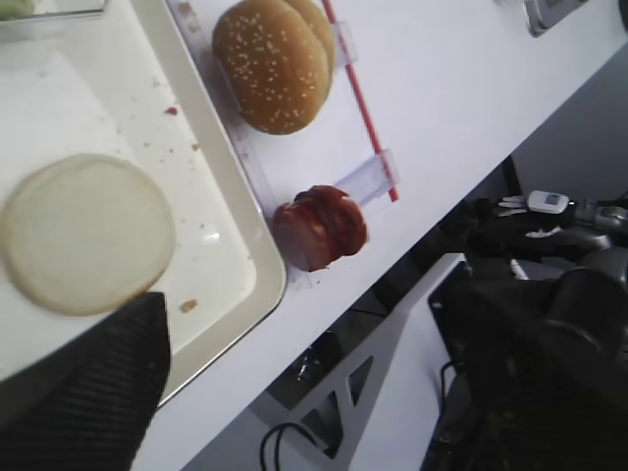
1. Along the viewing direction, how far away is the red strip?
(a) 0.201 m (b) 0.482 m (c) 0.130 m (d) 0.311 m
b
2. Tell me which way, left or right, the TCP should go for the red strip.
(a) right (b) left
a
